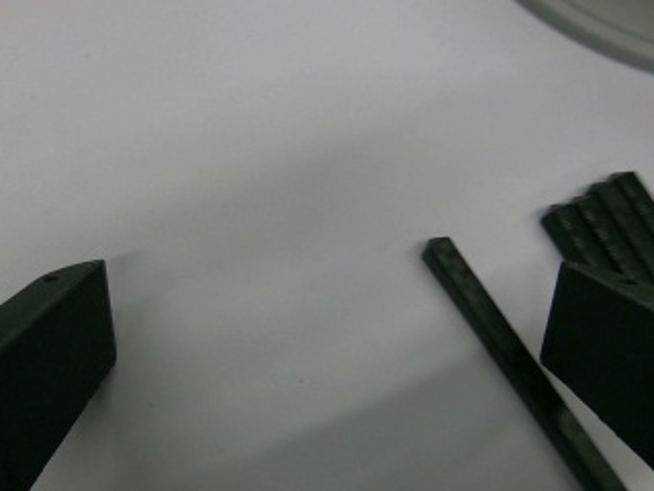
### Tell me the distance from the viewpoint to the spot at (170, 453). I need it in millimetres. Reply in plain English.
The distance between the lens and the spot at (170, 453) is 88 millimetres.

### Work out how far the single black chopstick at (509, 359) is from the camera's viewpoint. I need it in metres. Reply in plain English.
The distance from the camera to the single black chopstick at (509, 359) is 0.099 metres.

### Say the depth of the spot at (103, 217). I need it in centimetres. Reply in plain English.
The spot at (103, 217) lies at roughly 10.2 centimetres from the camera.

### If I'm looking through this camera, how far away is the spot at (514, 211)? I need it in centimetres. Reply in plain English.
The camera sees the spot at (514, 211) at a depth of 11.3 centimetres.

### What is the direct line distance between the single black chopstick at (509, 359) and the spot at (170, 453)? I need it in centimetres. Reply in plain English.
A string stretched from the single black chopstick at (509, 359) to the spot at (170, 453) would measure 7.5 centimetres.

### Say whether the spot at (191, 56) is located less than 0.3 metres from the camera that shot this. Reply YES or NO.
YES

